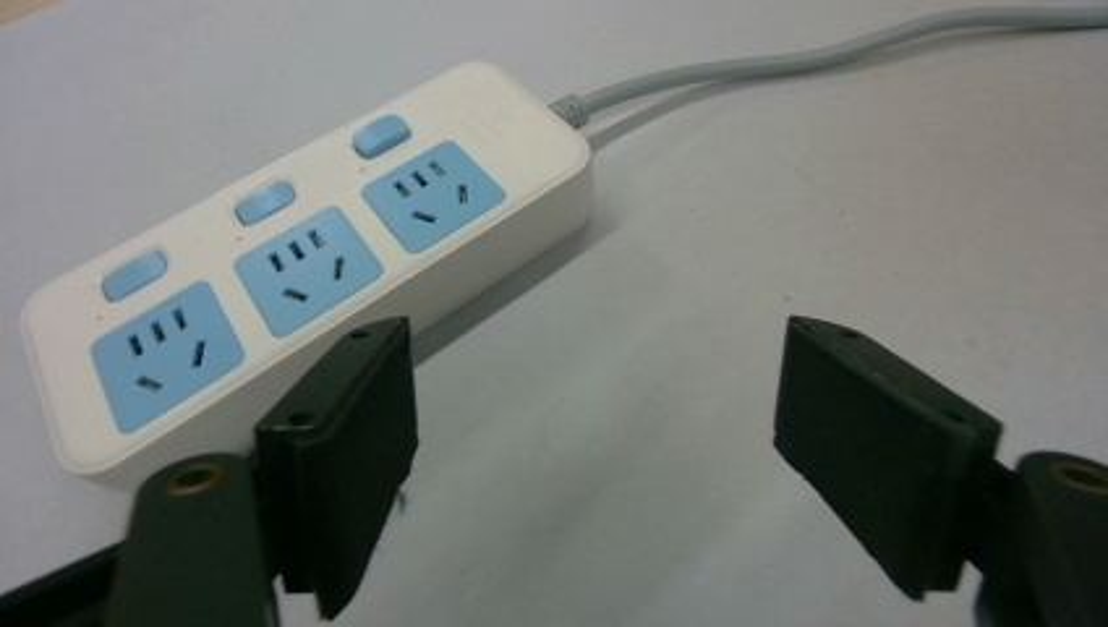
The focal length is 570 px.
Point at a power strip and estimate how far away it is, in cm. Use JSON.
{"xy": [314, 246], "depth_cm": 16.5}
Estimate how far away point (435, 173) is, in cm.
17.7
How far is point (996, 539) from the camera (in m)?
0.06
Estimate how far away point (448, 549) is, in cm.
14.8
